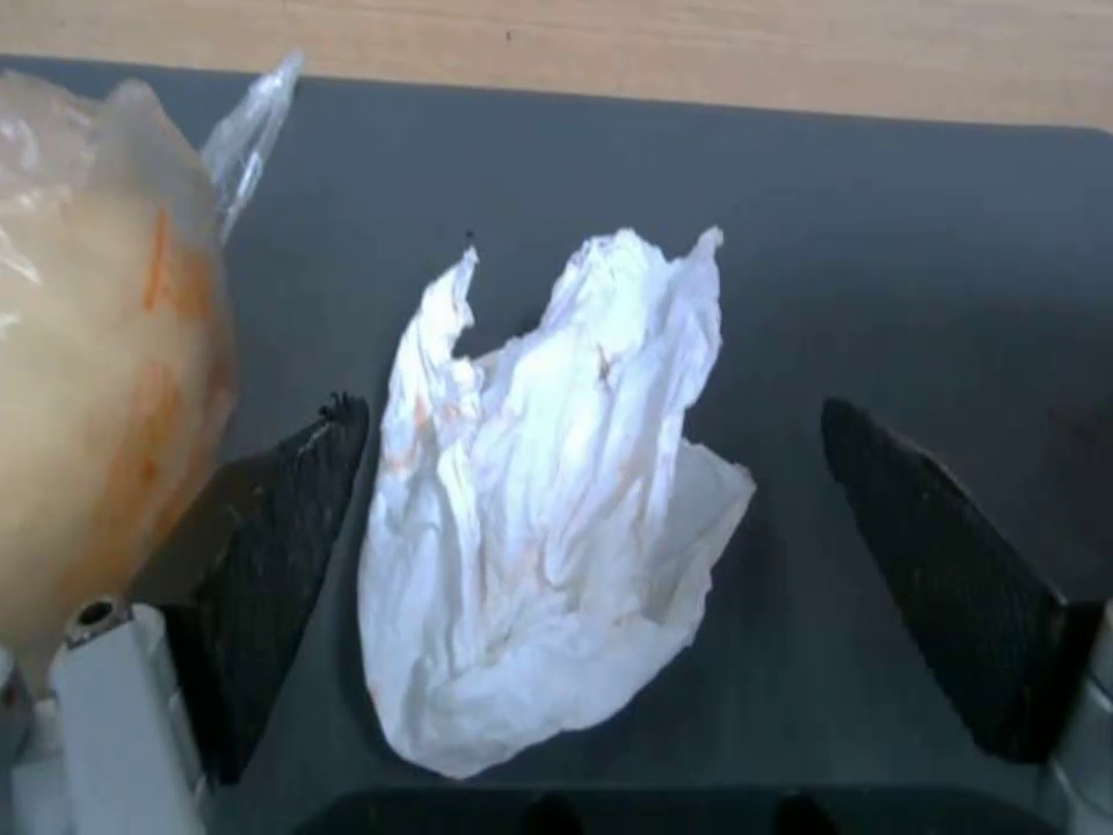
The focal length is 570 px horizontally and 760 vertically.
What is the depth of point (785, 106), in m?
0.24
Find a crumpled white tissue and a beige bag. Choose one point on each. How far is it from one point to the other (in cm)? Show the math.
Crumpled white tissue: pixel (546, 509), depth: about 9.9 cm
Beige bag: pixel (106, 384), depth: about 8.9 cm
Offset across the image: about 7.1 cm
Depth offset = 9.9 - 8.9 = 1.0 cm
Straight-line distance = sqrt(offset across the image^2 + depth offset^2) = sqrt(7.1^2 + 1.0^2) = 7.2 cm
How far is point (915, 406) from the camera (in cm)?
16.6
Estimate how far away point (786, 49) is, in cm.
26.7
